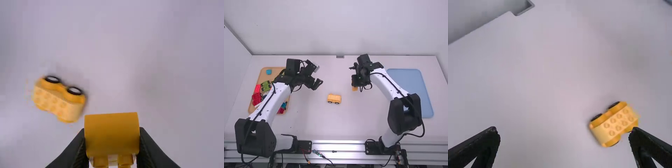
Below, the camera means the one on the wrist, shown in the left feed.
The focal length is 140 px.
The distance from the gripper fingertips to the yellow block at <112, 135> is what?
2.0 centimetres

